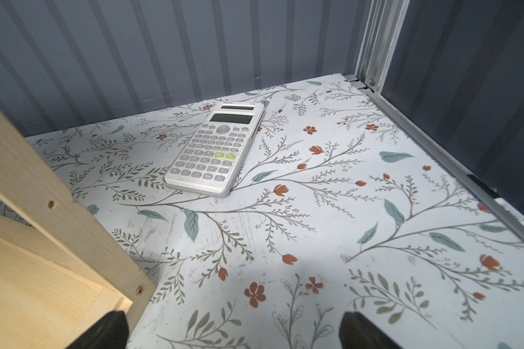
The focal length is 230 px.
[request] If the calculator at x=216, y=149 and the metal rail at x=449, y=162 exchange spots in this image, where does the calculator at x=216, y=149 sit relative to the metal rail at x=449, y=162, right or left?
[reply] Right
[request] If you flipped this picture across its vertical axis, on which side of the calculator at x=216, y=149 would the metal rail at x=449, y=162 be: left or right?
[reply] Left
